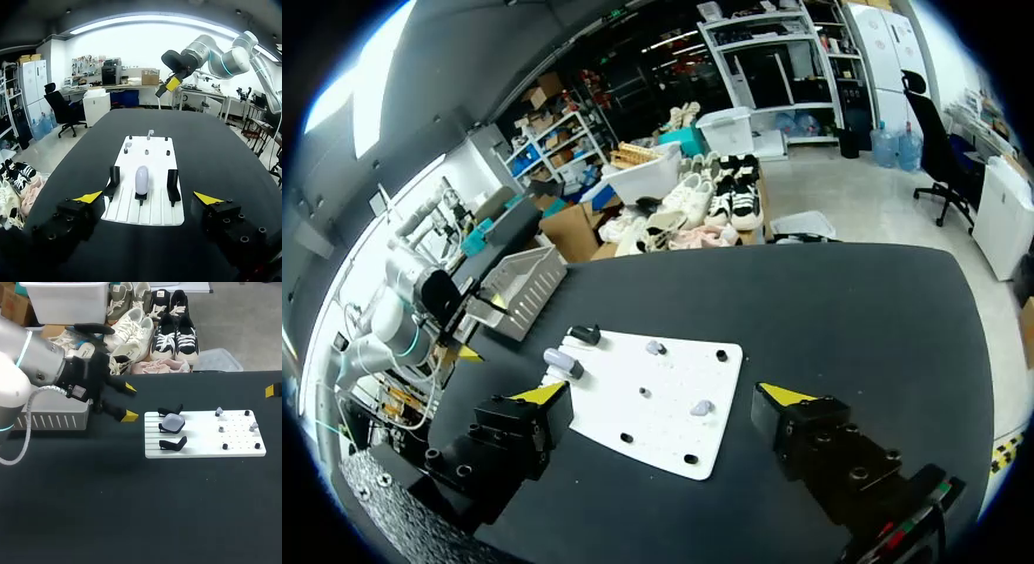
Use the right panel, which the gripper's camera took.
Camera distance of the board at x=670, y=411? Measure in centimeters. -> 25.5
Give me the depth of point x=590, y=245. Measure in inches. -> 64.2
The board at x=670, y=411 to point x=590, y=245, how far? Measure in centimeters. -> 154.0
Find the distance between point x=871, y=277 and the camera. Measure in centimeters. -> 25.2
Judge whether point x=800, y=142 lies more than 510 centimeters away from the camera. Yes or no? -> No
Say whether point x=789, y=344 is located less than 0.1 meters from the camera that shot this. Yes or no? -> No
